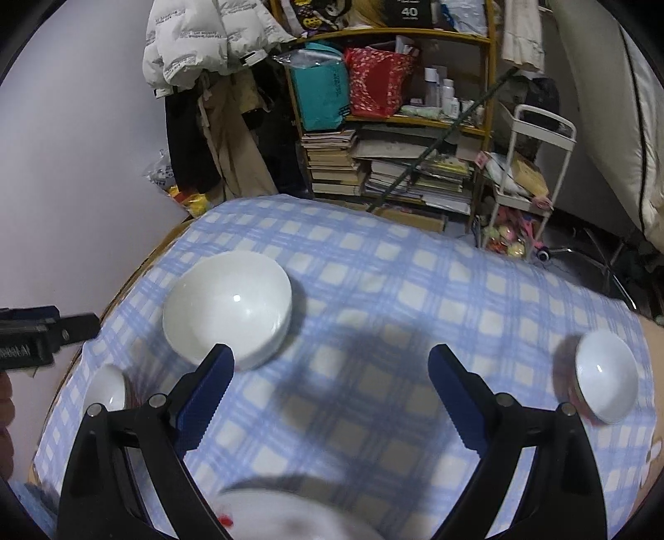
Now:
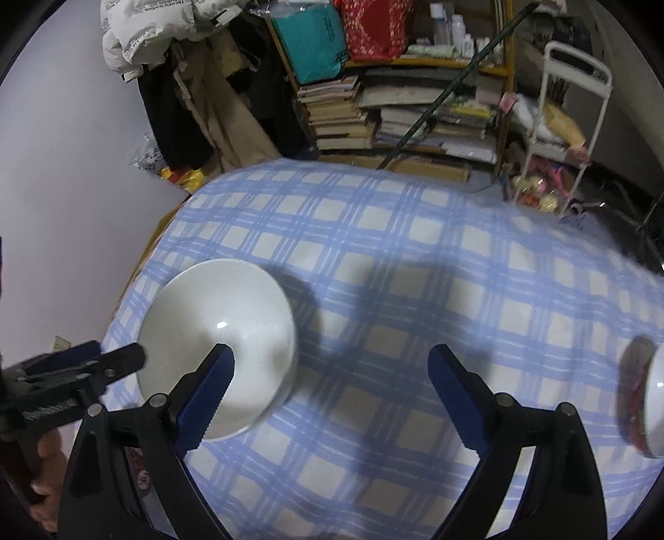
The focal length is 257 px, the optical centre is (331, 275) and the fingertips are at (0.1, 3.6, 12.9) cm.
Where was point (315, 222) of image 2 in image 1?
[308, 241]
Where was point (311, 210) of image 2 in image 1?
[306, 233]
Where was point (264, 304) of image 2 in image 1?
[271, 284]
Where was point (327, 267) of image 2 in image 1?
[314, 270]
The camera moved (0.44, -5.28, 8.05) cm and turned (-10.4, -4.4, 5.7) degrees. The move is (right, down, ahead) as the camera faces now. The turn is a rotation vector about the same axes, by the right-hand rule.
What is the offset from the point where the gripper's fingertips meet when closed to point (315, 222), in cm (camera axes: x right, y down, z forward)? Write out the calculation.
Same point in image 1: (308, 241)
Lens distortion: small
Corrected for the turn = (308, 241) rotated by (10.4, 4.4, -5.7) degrees = (322, 194)
Shift in y = 194 - 222 = -28 px
Pixels from centre = 194 - 275 = -81 px
Depth = (focal length · move down - pixels from centre · move ahead) / shift = (257 · (-5.28) - (-81) · 8.05) / (-28) = (-1356.96 - (-652.05)) / (-28) = -704.91 / (-28) = 25.2 cm
Right of the camera = (x - centre x) · depth / focal length = (315 - 331) · 25.2 / 257 = -1.6 cm
Down from the camera = (y - centre y) · depth / focal length = (222 - 275) · 25.2 / 257 = -5.2 cm
Offset = (right, down, depth) - fingertips = (-1.6, -5.2, 25.2) - (0.1, 3.6, 12.9) = (-1.7, -8.8, 12.3) cm
Would closing now pinch that exact spot? no
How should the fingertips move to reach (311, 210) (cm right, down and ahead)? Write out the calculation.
Same point in image 1: (306, 233)
Lens distortion: small
Corrected for the turn = (306, 233) rotated by (10.4, 4.4, -5.7) degrees = (319, 185)
Shift in y = 185 - 210 = -25 px
Pixels from centre = 185 - 275 = -90 px
Depth = (focal length · move down - pixels from centre · move ahead) / shift = (257 · (-5.28) - (-90) · 8.05) / (-25) = (-1356.96 - (-724.5)) / (-25) = -632.46 / (-25) = 25.3 cm
Right of the camera ≈ -2.0 cm
Down from the camera ≈ -6.6 cm
Offset = (right, down, depth) - fingertips = (-2.0, -6.6, 25.3) - (0.1, 3.6, 12.9) = (-2.1, -10.2, 12.4) cm
Would closing now pinch that exact spot? no
